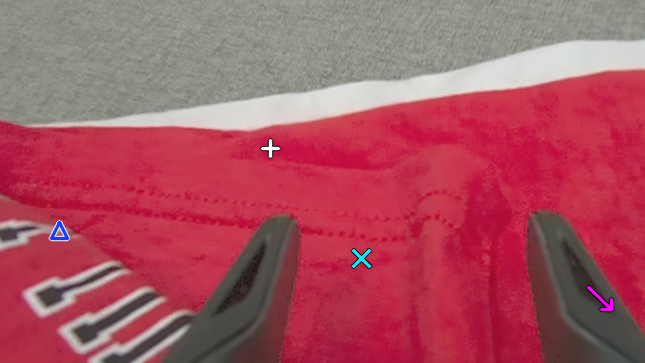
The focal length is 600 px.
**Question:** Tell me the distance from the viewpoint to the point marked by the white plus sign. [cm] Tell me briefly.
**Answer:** Roughly 14.7 cm from the viewpoint.

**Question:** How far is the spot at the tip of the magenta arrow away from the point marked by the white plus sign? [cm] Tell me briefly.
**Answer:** Roughly 8.8 cm in a straight line.

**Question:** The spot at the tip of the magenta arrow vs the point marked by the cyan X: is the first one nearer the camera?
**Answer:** yes

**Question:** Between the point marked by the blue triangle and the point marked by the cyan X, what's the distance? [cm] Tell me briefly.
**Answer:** Roughly 6.2 cm in a straight line.

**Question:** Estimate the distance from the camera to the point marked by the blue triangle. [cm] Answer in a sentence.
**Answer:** The depth is 13.2 cm.

